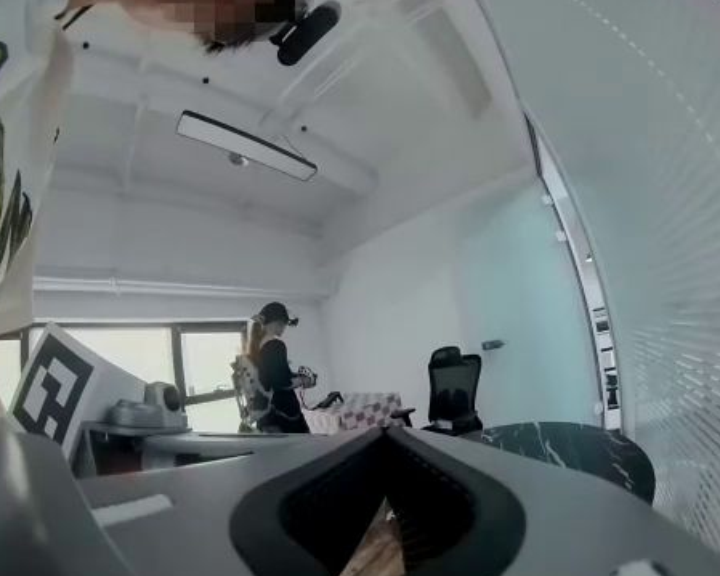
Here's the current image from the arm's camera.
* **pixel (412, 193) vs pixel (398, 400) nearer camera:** pixel (398, 400)
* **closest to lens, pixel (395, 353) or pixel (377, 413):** pixel (377, 413)
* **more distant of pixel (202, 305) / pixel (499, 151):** pixel (202, 305)
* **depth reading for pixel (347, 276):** 3.29 m
